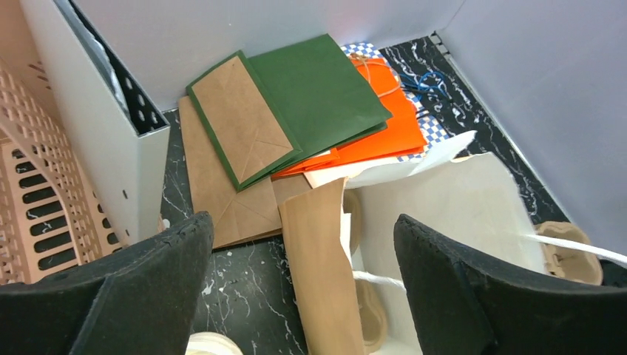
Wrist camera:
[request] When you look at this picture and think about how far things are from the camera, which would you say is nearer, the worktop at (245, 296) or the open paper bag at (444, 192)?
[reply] the open paper bag
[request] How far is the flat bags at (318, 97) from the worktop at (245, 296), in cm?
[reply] approximately 31.7 cm
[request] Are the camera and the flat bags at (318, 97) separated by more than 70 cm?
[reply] nope
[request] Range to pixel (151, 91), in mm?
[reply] approximately 487 mm
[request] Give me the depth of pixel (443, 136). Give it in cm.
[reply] approximately 57.2 cm
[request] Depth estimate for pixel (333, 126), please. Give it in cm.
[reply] approximately 48.4 cm
